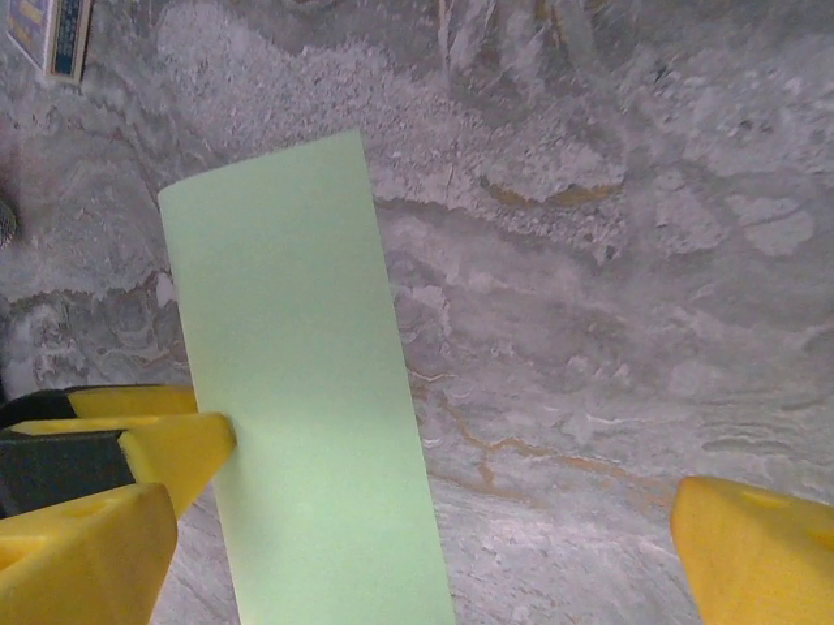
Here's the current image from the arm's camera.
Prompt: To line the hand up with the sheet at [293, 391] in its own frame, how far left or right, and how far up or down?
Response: Move 4.6 cm to the left and 3.2 cm down.

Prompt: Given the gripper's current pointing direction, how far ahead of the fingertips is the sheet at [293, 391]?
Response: Estimated 8.5 cm.

